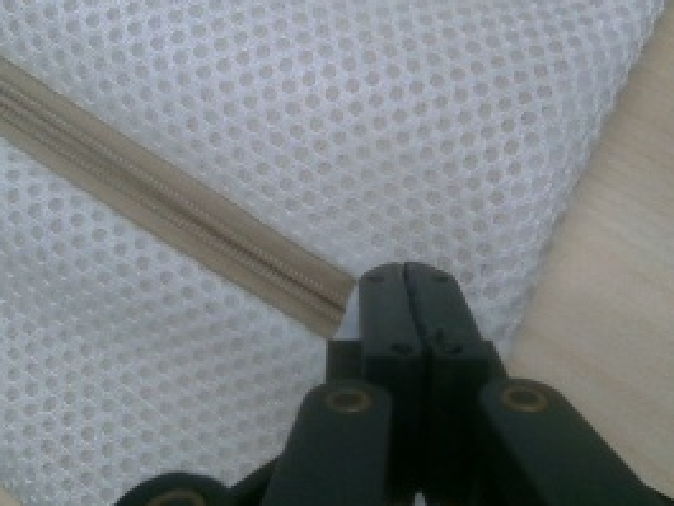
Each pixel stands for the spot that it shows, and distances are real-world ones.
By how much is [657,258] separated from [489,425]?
6.9 centimetres

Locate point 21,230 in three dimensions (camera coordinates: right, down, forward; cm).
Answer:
(-7.1, -0.5, 12.6)

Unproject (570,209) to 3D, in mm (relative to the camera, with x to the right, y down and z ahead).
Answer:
(48, -9, 113)

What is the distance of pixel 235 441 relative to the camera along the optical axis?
0.10m

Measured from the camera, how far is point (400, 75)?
0.12 metres

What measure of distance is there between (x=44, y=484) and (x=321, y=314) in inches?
2.96

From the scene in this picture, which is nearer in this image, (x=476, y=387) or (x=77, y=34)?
(x=476, y=387)

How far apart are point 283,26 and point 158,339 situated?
0.07 m

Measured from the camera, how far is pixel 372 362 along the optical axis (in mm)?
71

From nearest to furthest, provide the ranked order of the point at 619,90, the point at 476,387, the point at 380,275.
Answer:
1. the point at 476,387
2. the point at 380,275
3. the point at 619,90

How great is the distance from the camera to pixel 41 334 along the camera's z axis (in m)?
0.13

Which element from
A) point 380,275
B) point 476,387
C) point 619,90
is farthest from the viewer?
point 619,90

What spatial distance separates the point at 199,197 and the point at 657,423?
0.341 ft

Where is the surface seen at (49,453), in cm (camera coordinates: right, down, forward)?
(-6.2, 4.4, 11.9)

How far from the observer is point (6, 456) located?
12.2 cm

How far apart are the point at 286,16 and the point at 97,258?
2.68 inches

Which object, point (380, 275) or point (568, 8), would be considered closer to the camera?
point (380, 275)

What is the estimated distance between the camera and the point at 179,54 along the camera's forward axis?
0.420 ft

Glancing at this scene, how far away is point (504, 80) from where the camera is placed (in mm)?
118

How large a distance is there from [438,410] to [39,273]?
0.10 meters

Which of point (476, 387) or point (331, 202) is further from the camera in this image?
point (331, 202)

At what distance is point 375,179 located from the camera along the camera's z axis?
102mm

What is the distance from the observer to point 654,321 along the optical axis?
10.7 centimetres
